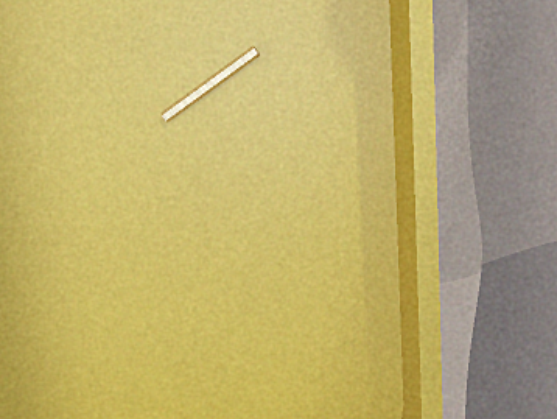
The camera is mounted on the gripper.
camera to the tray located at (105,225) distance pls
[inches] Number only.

9.1

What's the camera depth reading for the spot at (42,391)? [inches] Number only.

9.6

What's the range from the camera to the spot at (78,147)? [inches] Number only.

8.9

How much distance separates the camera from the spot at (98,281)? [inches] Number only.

9.3

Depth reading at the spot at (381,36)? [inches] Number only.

8.5

